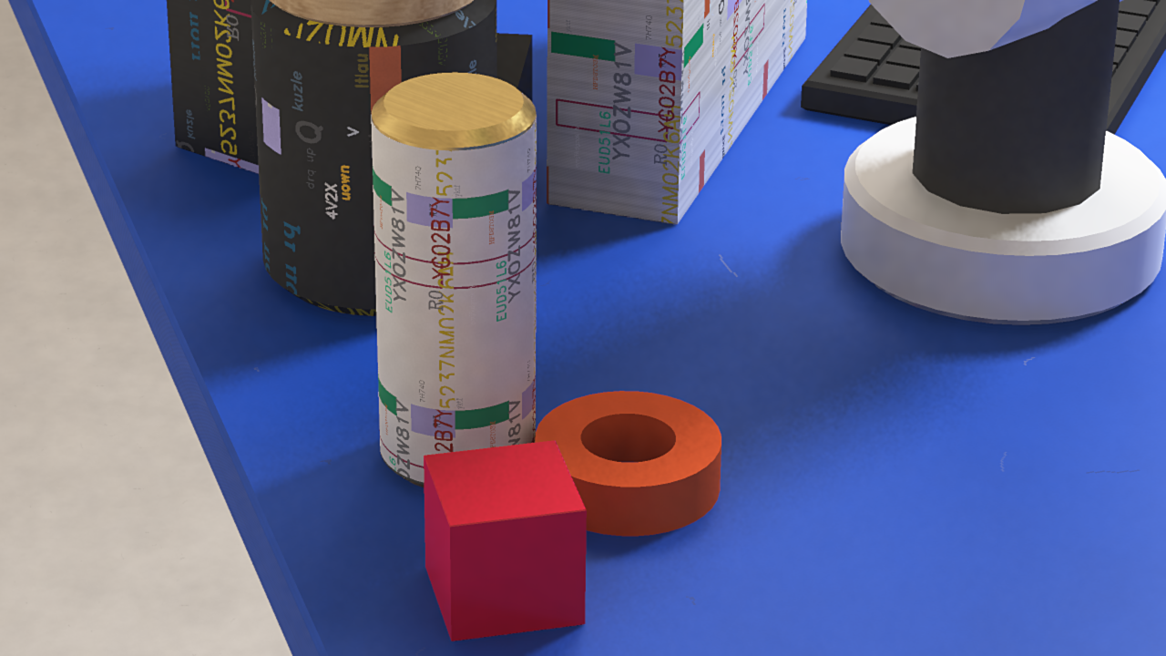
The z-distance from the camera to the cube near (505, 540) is 91.7 cm.
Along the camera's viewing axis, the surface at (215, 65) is 120.7 cm out.
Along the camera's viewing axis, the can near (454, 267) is 96.1 cm out.
